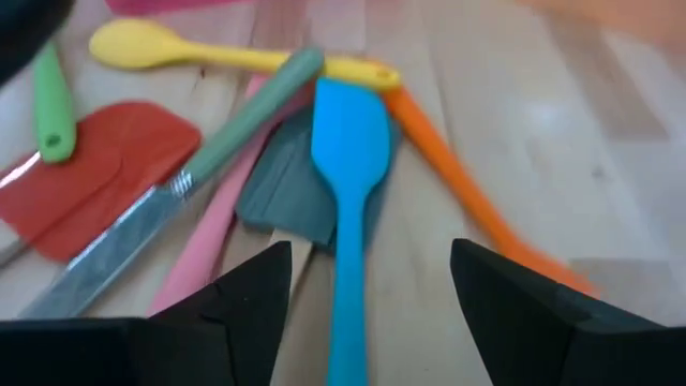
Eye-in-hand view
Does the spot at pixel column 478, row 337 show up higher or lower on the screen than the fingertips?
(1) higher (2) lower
2
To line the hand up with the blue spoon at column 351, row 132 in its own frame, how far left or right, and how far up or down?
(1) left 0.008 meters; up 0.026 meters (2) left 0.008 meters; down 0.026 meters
1
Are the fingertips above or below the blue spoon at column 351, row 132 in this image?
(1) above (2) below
2
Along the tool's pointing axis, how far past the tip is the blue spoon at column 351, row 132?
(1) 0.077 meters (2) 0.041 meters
1
